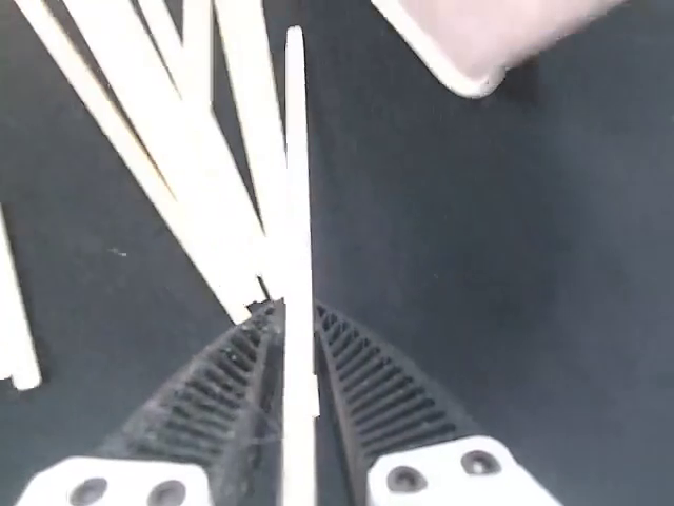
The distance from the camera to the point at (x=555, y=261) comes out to 230 mm.
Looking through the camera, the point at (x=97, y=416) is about 158 mm away.
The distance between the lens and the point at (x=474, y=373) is 210 mm.
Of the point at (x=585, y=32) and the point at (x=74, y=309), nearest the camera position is the point at (x=74, y=309).
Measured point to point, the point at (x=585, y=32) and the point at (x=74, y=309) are 267 mm apart.
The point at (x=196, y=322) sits 171 mm from the camera.
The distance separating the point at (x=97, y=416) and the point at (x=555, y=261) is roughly 204 mm.
